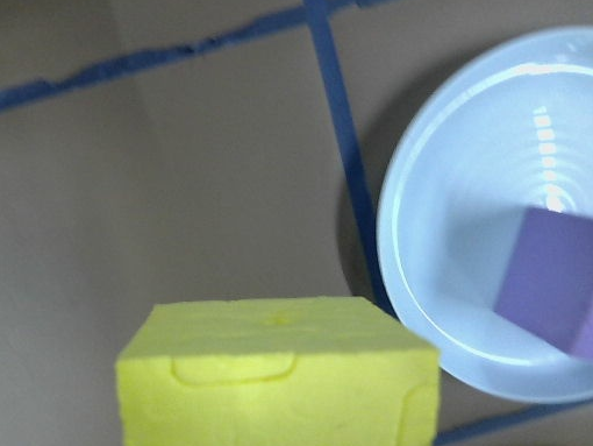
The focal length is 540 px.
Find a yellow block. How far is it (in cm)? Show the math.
Pixel: (278, 406)
Edges: (119, 406), (438, 406)
Size in pixels = 438 - 119 = 319 px
Physical size ≈ 6.1 cm
Depth = focal length · physical size / size in pixels = 540 · 6.1 / 319 = 10.3 cm
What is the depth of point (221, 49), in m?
0.268
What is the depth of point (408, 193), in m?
0.276
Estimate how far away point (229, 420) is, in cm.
10.2
